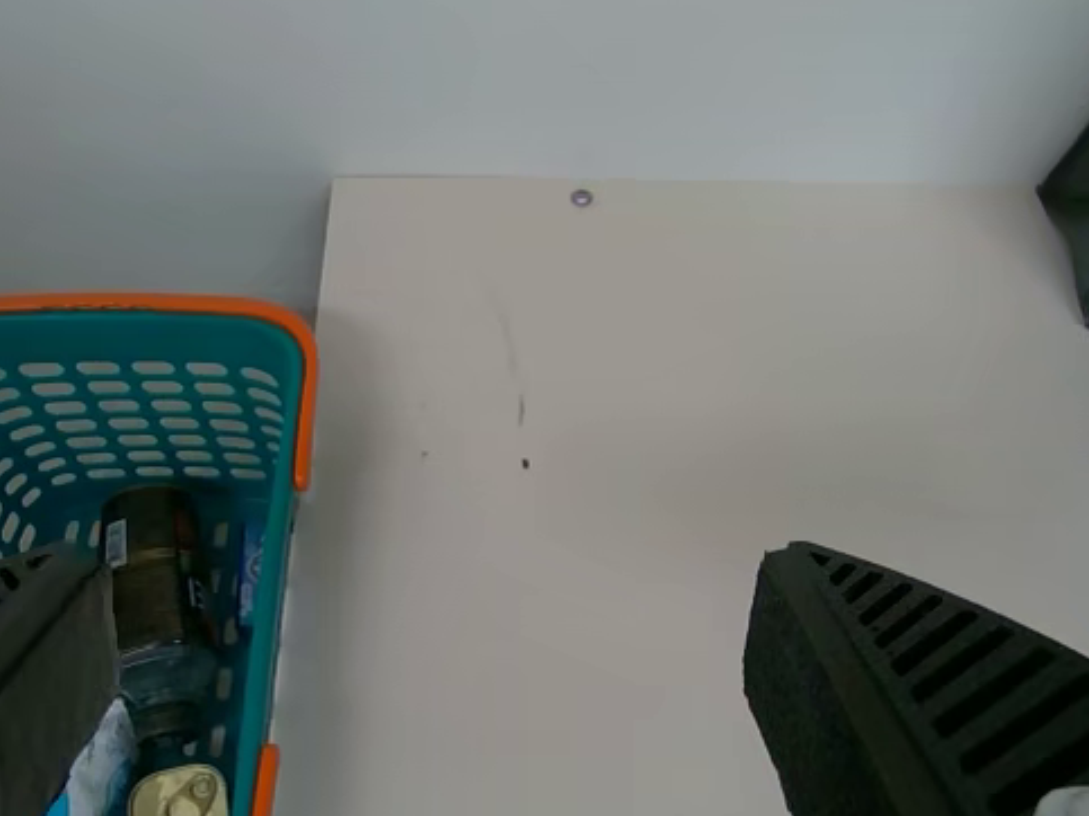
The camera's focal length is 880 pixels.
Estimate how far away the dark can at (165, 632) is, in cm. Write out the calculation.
Real size ≈ 16.7 cm
Edges: (143, 487), (182, 743)
Size in pixels = √((182 - 143)² + (743 - 487)²) = 259 px
Depth = focal length · real size / size in pixels = 880 · 16.7 / 259 = 56.7 cm
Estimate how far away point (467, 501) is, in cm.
49.1
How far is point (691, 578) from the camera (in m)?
0.473
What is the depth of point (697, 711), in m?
0.440
